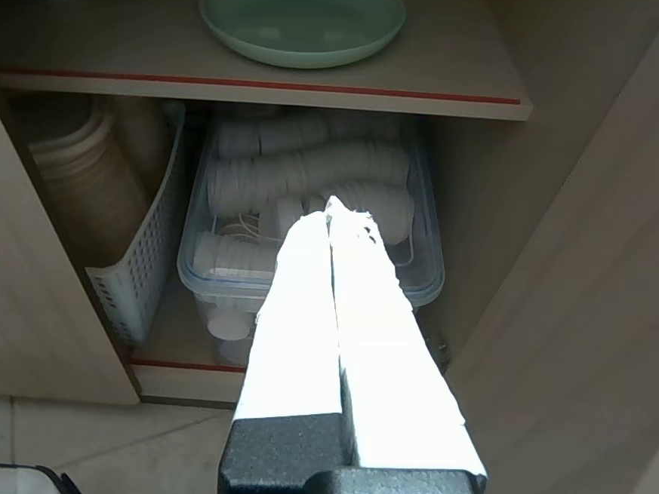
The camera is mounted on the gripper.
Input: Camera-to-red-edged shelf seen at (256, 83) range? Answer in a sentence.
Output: The depth at the red-edged shelf seen at (256, 83) is 42.9 centimeters.
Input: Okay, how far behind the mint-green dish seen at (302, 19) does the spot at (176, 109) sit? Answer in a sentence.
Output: The depth gap between the mint-green dish seen at (302, 19) and the farther spot at (176, 109) is 22.5 centimeters.
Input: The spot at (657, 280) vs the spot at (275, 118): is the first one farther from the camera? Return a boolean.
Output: False
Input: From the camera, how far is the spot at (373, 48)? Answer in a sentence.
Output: The distance between the lens and the spot at (373, 48) is 44.7 centimeters.
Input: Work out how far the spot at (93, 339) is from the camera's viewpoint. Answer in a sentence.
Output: The distance between the lens and the spot at (93, 339) is 53.0 centimeters.
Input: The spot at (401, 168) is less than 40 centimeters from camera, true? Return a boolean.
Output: False
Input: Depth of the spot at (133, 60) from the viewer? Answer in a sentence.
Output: The camera's distance to the spot at (133, 60) comes out to 43.4 centimeters.
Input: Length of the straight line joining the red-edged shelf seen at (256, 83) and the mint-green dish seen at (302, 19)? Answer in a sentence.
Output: The Euclidean distance from the red-edged shelf seen at (256, 83) to the mint-green dish seen at (302, 19) measures 13.6 centimeters.
